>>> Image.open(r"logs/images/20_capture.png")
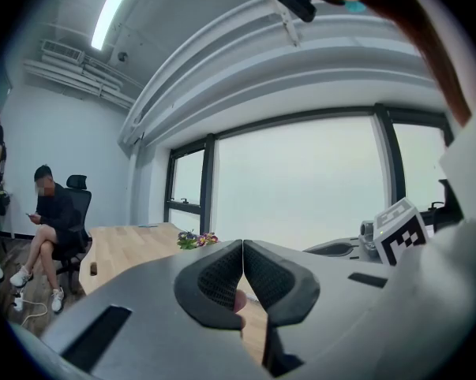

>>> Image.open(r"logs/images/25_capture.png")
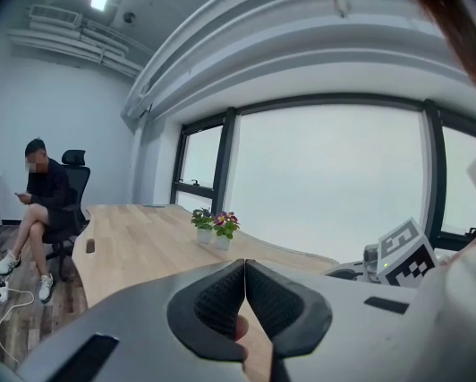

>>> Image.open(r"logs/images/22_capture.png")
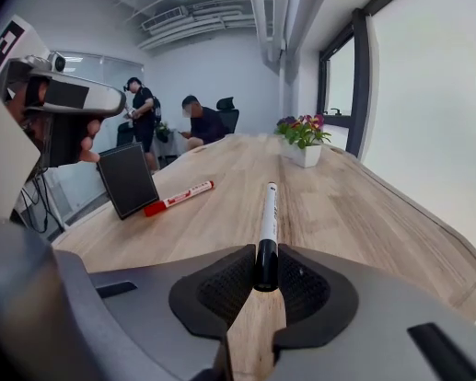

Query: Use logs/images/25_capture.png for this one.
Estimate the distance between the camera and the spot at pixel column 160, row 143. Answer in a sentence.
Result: It's roughly 159.8 centimeters from the lens.
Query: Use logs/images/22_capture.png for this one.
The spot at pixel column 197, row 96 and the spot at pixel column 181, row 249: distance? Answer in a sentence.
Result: It comes to 325.8 centimeters.
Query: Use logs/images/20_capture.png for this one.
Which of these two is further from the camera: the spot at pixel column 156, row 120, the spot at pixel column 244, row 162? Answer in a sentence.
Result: The spot at pixel column 156, row 120 sits farther back.
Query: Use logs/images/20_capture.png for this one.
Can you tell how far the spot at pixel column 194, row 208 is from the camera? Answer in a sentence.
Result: It's roughly 136.9 centimeters from the lens.
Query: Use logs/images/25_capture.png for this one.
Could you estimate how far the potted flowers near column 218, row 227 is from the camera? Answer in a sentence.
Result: It's roughly 49.9 centimeters from the lens.
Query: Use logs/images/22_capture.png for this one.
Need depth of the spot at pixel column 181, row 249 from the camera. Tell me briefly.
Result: 17.0 centimeters or so.
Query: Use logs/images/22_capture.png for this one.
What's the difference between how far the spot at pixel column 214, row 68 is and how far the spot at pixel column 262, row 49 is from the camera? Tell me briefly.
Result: Roughly 73.3 centimeters.
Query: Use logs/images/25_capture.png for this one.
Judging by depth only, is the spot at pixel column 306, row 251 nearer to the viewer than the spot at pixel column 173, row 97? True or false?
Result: true
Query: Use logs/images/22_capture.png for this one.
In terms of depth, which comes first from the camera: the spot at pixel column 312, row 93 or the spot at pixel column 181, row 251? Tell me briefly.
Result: The spot at pixel column 181, row 251.
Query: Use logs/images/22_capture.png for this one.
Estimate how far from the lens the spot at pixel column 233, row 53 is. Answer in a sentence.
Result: It's roughly 200.5 centimeters from the lens.
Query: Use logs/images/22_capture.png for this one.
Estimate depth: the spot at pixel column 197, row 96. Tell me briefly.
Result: 258.8 centimeters.
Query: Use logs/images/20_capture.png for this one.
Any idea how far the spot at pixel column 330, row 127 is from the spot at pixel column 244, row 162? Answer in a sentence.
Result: The distance is about 83.0 centimeters.
